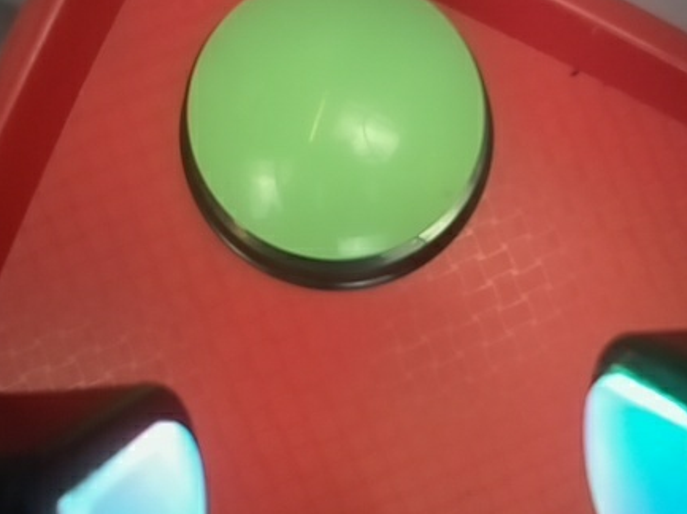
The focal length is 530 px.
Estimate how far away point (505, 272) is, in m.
0.157
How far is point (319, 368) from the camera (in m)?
0.151
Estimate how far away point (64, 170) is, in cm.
14.5
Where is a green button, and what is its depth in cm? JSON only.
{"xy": [335, 119], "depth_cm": 11.8}
